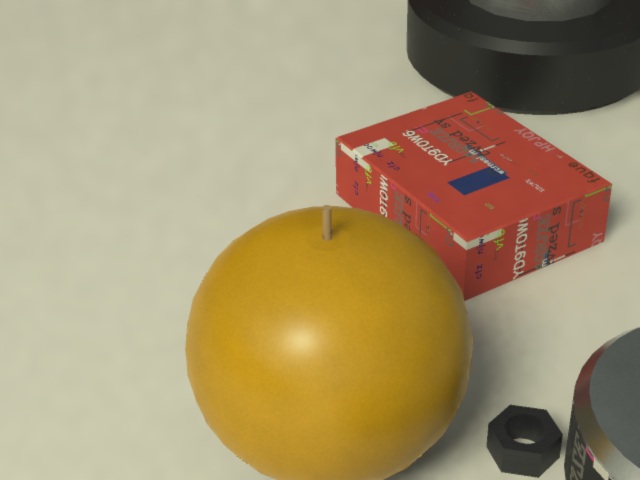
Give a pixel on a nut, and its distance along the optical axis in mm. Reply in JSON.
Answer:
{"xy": [528, 429], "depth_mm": 381}

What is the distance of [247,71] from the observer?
1.911 feet

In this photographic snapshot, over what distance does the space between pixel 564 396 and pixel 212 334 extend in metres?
0.13

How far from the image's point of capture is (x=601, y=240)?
46.5 centimetres

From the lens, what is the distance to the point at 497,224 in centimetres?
43.0

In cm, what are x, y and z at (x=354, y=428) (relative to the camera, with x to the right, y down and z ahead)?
(0.9, 4.9, 32.6)

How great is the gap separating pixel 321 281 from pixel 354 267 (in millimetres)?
10

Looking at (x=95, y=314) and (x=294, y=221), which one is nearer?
(x=294, y=221)

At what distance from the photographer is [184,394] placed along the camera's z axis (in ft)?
1.32

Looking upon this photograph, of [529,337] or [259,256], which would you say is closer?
[259,256]

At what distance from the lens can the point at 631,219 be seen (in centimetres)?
47.9

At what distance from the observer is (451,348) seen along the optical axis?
0.34 m

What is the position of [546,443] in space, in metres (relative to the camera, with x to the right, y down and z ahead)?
(0.067, 0.060, 0.368)

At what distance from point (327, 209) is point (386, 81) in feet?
0.82

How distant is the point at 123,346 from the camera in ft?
1.39

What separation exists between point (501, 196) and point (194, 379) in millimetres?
150

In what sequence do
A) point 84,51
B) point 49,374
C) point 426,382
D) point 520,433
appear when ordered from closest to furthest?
1. point 426,382
2. point 520,433
3. point 49,374
4. point 84,51

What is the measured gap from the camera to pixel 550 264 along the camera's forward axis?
45.5 centimetres
